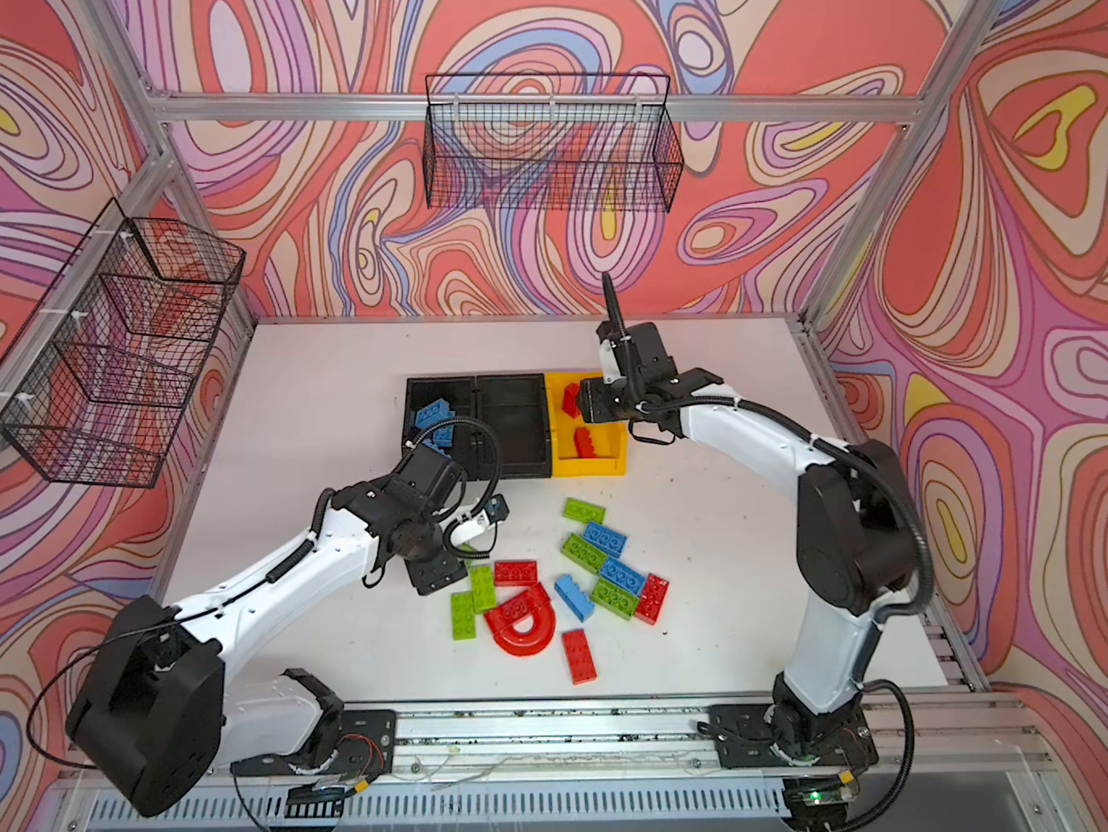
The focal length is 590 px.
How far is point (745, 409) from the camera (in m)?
0.623
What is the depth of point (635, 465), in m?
1.015
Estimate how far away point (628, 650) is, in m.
0.825
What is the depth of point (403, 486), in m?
0.666
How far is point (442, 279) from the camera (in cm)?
121.2
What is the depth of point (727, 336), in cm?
128.1
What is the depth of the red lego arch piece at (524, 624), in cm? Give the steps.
Opposite edges: (495, 642), (552, 607)
True size ≈ 9.3 cm
Apparent size = √((552 − 495)² + (642 − 607)²) = 67 px
Depth = focal length × true size ÷ apparent size = 590 × 9.3 ÷ 67 = 81.9 cm
